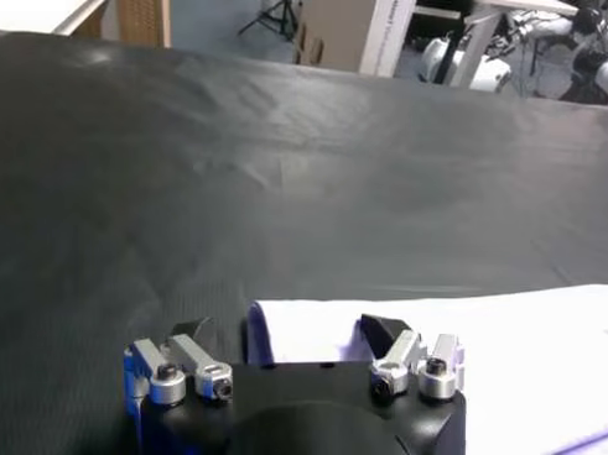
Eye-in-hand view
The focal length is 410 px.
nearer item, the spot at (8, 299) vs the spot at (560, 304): the spot at (8, 299)
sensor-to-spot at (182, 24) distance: 120.0 inches
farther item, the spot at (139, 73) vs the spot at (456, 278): the spot at (139, 73)
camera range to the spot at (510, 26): 85.6 inches
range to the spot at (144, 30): 37.6 inches
